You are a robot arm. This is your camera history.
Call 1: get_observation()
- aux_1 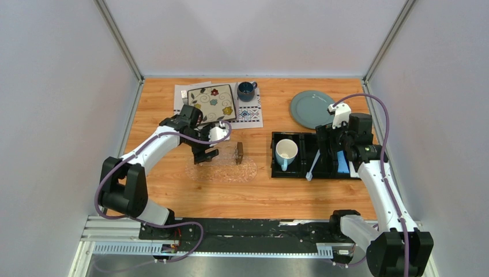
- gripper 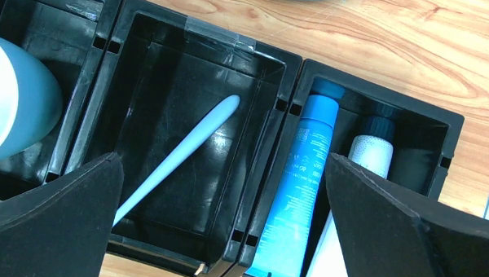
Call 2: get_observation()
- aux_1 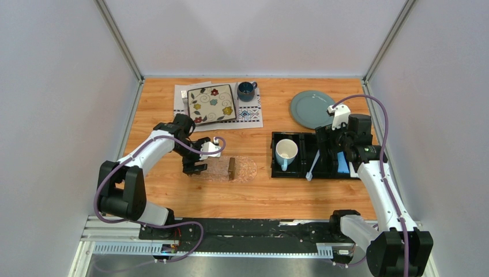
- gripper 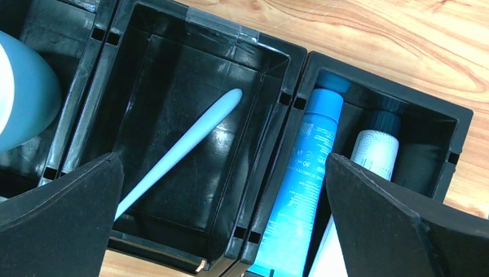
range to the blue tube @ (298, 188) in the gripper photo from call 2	26 cm.
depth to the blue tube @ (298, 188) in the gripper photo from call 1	27 cm.
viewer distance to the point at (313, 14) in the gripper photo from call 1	31 cm.
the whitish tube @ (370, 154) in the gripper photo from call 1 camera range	28 cm.
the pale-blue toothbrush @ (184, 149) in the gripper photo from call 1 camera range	27 cm.
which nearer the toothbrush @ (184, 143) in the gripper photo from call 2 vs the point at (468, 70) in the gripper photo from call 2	The toothbrush @ (184, 143) in the gripper photo from call 2.
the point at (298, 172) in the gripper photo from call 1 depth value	27 cm.
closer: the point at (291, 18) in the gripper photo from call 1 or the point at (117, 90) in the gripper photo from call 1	The point at (117, 90) in the gripper photo from call 1.
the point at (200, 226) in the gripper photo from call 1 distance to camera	29 cm.
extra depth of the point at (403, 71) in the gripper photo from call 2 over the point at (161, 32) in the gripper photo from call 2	5 cm.
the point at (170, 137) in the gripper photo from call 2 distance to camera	28 cm.
